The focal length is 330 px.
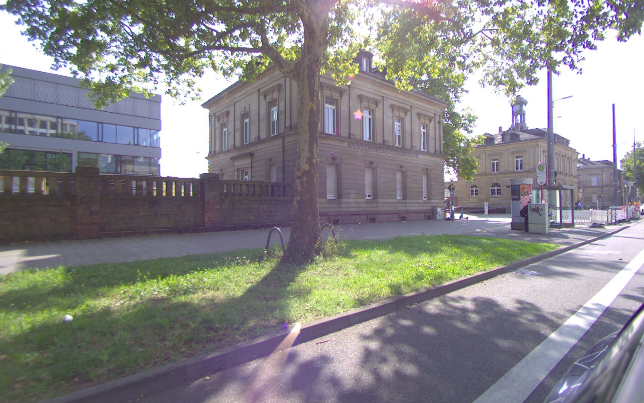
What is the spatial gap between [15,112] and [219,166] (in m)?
27.9

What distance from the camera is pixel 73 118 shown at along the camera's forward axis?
39946mm

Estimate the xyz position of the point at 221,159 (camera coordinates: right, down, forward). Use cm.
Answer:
(-754, -294, 2624)

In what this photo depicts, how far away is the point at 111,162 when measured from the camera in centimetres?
4252

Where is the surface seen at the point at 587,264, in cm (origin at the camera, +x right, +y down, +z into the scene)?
(655, 157, 810)

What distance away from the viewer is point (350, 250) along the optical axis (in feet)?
29.4

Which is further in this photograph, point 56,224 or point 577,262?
point 56,224

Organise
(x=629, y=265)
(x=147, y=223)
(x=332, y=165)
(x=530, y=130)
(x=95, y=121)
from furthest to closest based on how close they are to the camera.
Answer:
(x=530, y=130) → (x=95, y=121) → (x=332, y=165) → (x=147, y=223) → (x=629, y=265)

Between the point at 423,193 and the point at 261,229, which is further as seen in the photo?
the point at 423,193

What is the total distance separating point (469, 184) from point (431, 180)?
102ft

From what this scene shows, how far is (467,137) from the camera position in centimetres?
3722

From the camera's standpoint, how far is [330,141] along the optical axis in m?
20.2

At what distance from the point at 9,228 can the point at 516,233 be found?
20.0 m

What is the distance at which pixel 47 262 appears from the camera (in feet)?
25.1

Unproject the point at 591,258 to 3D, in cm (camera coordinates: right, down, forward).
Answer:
(743, 158, 904)

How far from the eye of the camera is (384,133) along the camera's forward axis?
23.7 meters

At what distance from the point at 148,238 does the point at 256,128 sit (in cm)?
1172

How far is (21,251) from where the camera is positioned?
927 cm

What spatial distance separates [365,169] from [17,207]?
17.3m

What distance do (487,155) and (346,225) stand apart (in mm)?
42316

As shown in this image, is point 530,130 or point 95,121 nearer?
point 95,121

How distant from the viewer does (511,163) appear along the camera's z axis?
49880 millimetres

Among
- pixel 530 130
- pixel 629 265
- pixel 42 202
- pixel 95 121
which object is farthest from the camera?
pixel 530 130
